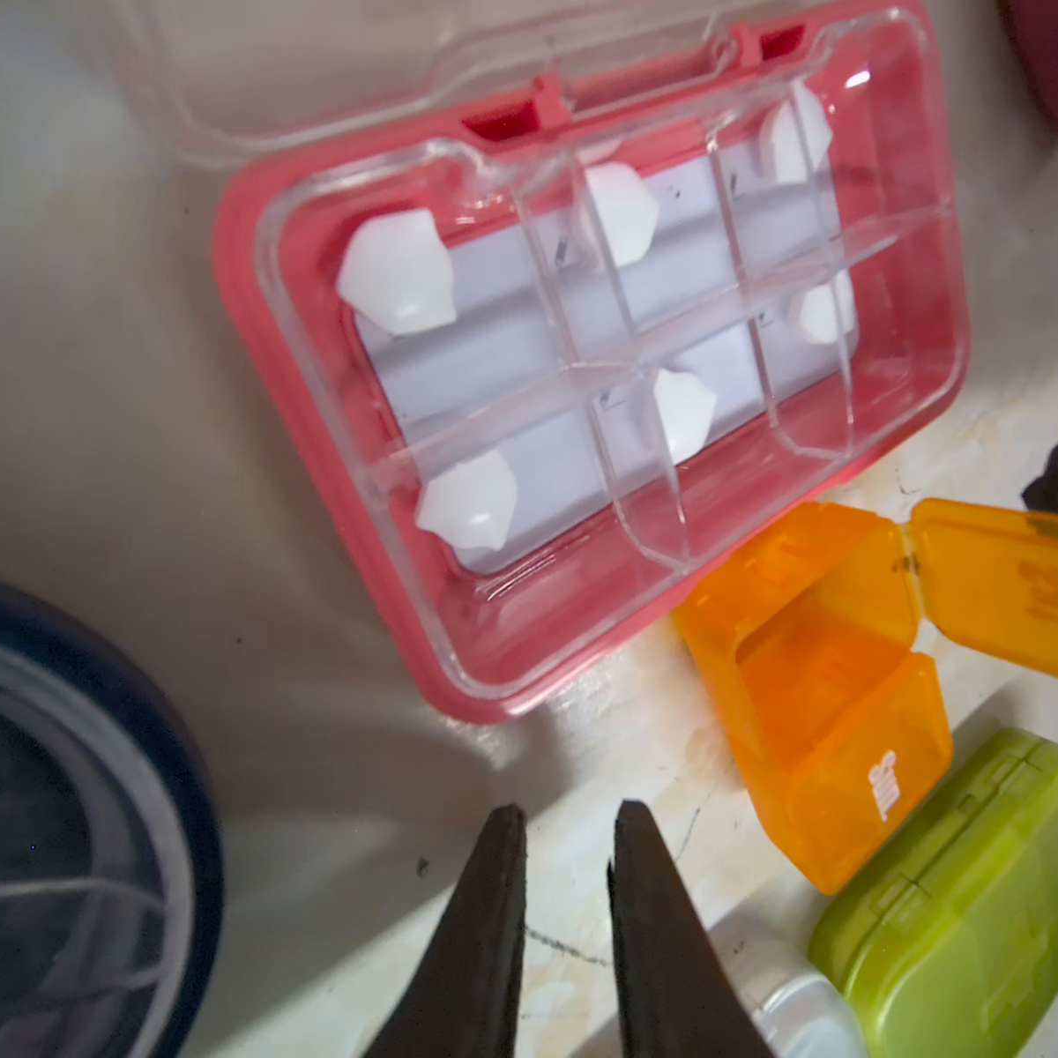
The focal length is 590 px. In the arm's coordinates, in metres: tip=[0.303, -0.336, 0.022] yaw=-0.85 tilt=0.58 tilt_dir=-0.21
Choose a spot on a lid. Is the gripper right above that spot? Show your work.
Lid: pixel (958, 923)
Going straight down, the gripper lands at: (534, 816)
Gap right in the picture: about 0.102 m
Gap up in the picture: about -0.047 m
Picture right, in the arm's axes = (cos(yaw), sin(yaw)) = (cos(-0.85), sin(-0.85)) = (0.660, -0.751)
Picture up, in the arm's axes = (-sin(yaw), cos(yaw)) = (0.751, 0.660)
Move = gap right * picture right + gap up * picture up = 0.102 * (0.660, -0.751) + (-0.047) * (0.751, 0.660) = (0.032, -0.108) m
Target = tip + move = (0.303, -0.336) + (0.032, -0.108) = (0.335, -0.444) m
Length of the move = sqrt(0.032^2 + (-0.108)^2) = 0.113 m
Lined up (within 0.02 m)? 0.113 >= 0.02, so no
